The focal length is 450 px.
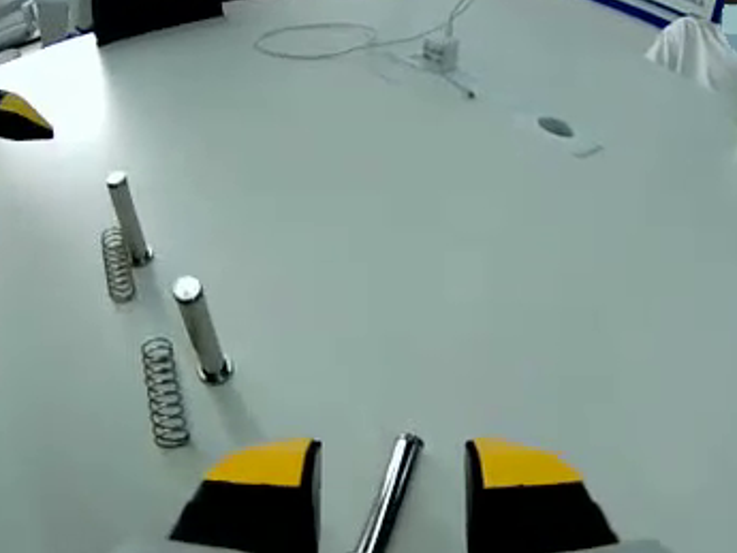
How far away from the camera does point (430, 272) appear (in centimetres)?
25.6

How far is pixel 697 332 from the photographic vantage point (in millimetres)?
229

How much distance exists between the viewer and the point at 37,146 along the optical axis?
33.5 cm

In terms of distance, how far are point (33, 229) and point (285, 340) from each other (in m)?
0.211

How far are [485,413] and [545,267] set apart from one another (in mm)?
112

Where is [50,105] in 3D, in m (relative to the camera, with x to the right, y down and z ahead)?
(-0.374, -0.184, 0.399)

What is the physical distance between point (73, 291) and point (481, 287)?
0.778 ft

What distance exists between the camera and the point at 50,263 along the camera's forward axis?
0.235 metres

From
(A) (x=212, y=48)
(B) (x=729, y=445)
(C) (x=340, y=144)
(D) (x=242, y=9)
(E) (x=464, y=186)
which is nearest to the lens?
(B) (x=729, y=445)

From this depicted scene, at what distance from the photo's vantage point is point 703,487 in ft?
0.518

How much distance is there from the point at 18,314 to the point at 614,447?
12.79 inches

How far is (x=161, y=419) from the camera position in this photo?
0.588 ft

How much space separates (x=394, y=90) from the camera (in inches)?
17.20

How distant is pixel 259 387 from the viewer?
7.74 inches

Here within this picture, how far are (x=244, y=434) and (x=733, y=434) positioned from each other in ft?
0.825

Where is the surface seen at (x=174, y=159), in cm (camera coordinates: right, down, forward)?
(-15.5, -8.9, 32.4)

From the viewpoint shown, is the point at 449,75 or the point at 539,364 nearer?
the point at 539,364

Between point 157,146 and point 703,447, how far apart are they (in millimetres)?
433

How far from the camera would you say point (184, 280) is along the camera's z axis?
161 mm

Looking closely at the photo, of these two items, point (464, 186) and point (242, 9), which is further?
point (242, 9)

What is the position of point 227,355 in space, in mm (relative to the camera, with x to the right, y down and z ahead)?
(-67, 39, 207)

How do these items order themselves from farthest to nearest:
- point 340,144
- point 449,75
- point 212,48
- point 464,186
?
1. point 212,48
2. point 449,75
3. point 340,144
4. point 464,186
